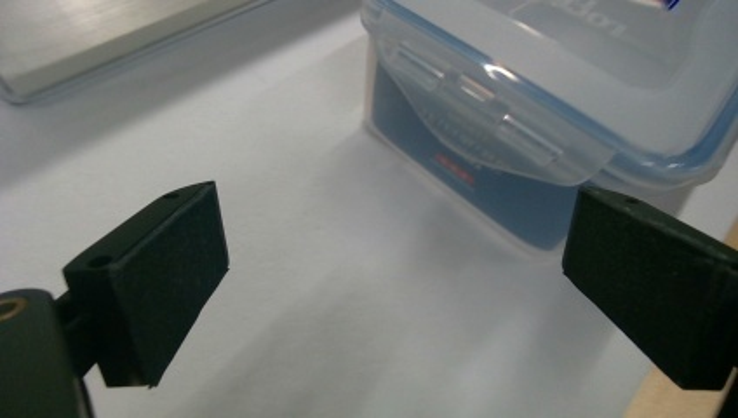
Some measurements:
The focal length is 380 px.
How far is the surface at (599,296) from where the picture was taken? About 0.085 m
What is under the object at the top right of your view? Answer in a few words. a white surface
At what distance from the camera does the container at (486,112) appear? About 0.121 m
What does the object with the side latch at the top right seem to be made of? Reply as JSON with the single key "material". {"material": "plastic"}
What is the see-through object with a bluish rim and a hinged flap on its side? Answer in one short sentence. It is a clear food storage box with a clip-on lid.
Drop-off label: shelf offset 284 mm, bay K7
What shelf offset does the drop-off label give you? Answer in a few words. 284 mm
